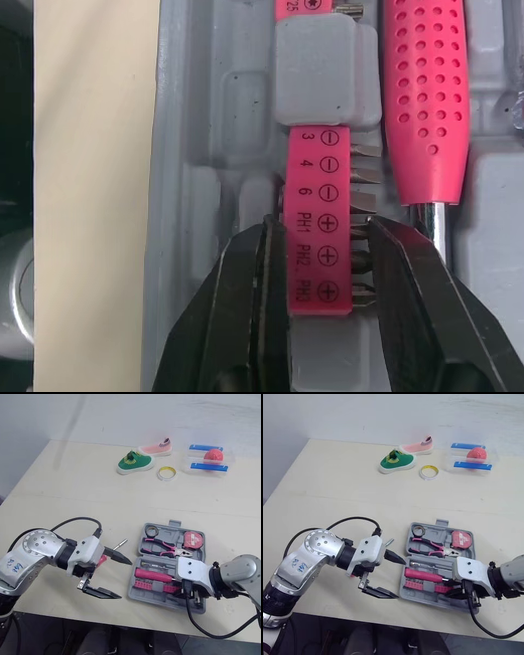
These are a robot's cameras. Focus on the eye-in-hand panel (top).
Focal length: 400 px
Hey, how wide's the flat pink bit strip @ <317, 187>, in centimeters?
around 1.6 centimeters
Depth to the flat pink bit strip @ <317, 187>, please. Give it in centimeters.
around 9.8 centimeters
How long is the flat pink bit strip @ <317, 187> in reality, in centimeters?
around 4.6 centimeters
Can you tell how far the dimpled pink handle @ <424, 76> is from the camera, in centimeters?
around 9.6 centimeters
